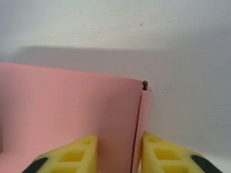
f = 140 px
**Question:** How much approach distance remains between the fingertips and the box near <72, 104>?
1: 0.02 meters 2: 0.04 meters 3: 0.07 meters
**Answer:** 2

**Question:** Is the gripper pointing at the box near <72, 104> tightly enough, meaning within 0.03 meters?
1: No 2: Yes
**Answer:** 1

